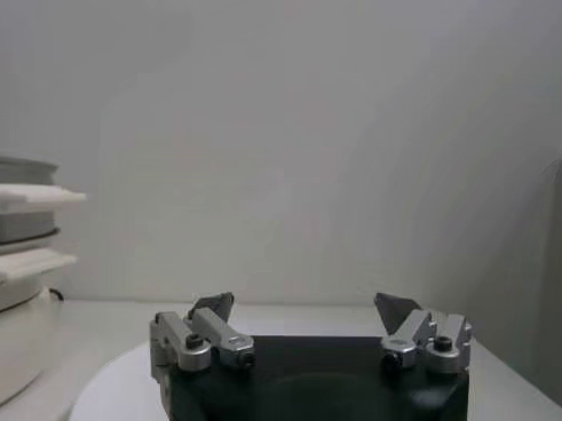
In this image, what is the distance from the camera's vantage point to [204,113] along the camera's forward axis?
0.64 m

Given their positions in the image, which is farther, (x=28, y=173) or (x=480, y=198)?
(x=480, y=198)

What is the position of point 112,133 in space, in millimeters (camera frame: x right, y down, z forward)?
(-286, -132, 642)

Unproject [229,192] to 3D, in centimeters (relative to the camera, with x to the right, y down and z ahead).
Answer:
(-8.9, -3.1, 65.1)

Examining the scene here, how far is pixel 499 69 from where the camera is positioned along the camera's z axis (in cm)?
64.6

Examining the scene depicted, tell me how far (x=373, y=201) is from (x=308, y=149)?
0.15 meters

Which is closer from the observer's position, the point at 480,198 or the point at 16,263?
the point at 16,263

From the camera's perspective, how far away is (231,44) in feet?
2.07

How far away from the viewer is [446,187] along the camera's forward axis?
0.66m

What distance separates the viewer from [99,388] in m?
0.32

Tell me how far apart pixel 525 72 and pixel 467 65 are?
0.353 ft

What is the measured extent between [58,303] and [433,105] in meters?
0.72

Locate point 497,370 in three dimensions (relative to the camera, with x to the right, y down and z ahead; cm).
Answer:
(25.8, 19.0, 43.8)

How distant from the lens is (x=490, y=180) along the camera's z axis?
662 millimetres

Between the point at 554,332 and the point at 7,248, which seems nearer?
the point at 7,248

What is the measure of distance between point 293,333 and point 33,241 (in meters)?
0.33

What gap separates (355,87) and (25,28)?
0.56 m

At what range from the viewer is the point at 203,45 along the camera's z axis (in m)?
0.63

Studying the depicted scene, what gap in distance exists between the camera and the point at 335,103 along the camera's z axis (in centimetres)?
64.2

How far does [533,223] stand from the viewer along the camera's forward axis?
0.67m

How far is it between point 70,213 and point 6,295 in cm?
35.3
